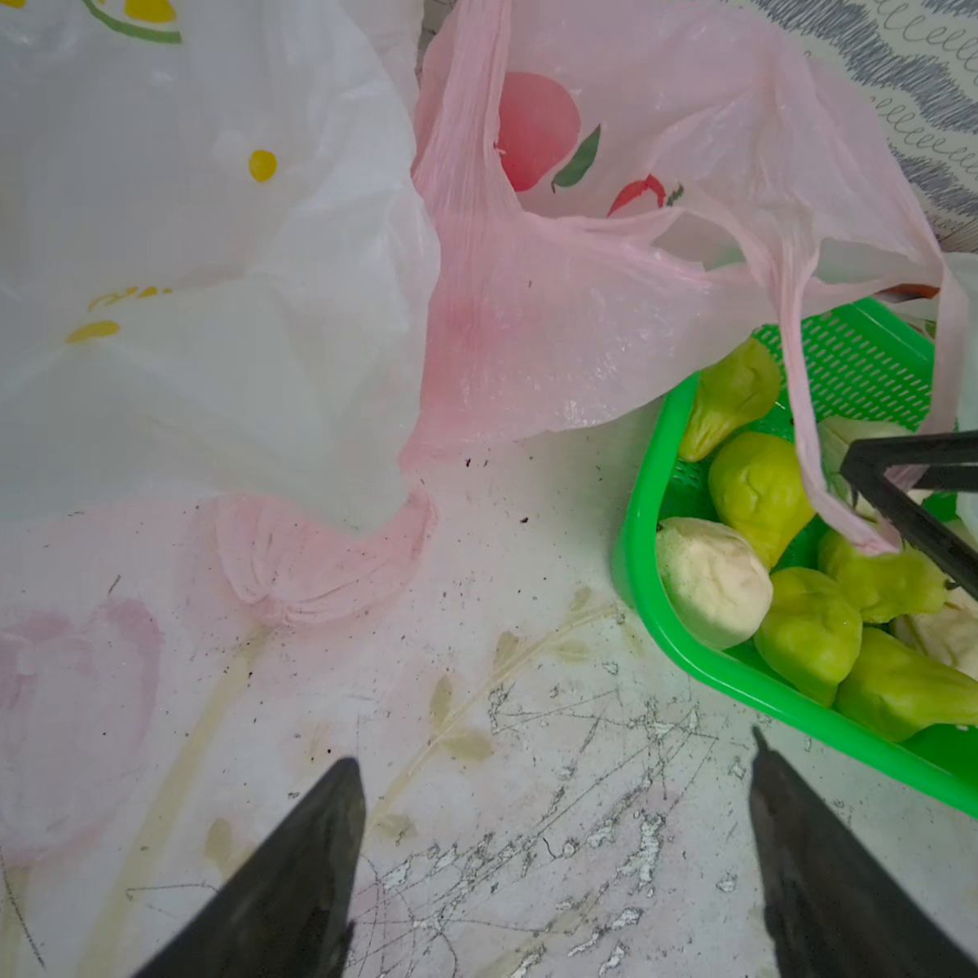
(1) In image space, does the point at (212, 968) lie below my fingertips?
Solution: Yes
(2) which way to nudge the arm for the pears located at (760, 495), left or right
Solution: Right
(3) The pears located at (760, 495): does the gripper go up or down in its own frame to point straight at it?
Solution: Down
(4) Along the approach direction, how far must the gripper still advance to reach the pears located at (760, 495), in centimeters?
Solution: ~24.0 cm
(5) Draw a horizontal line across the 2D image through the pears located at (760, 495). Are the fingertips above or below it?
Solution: Below
